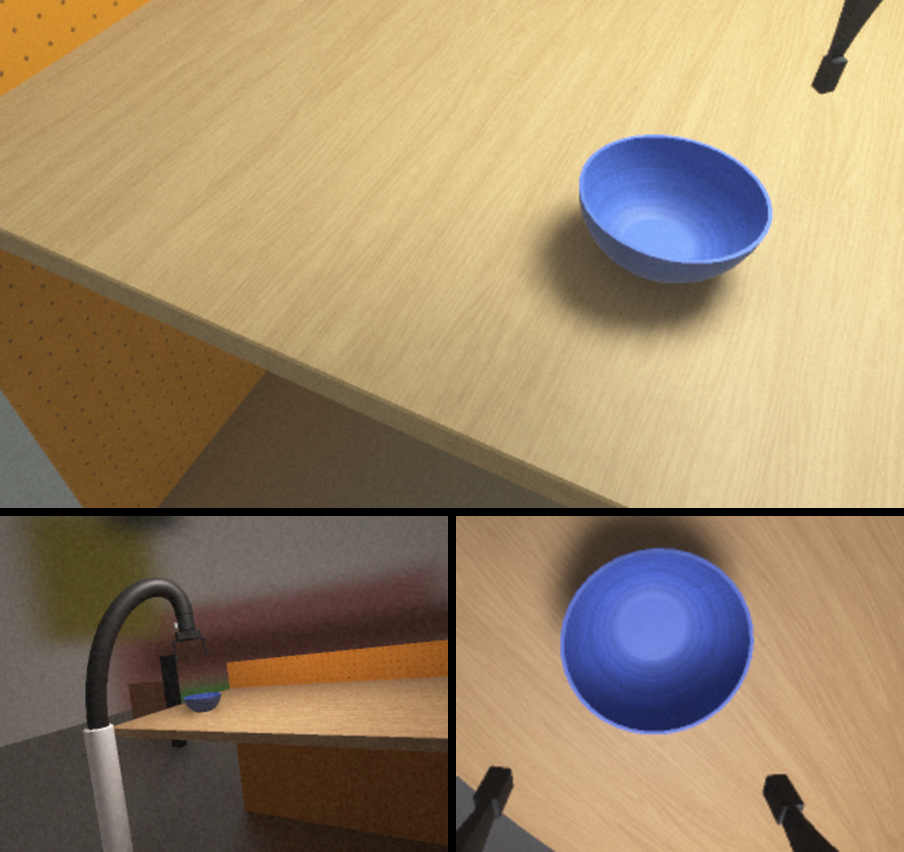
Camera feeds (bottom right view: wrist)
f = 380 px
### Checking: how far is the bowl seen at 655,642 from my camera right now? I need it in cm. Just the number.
32.5

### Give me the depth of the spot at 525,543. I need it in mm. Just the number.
277

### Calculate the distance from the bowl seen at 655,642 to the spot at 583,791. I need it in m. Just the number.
0.178

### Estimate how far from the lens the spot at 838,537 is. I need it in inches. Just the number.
12.5

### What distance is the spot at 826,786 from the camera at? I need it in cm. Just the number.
43.5

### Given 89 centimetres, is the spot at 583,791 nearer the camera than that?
Yes.

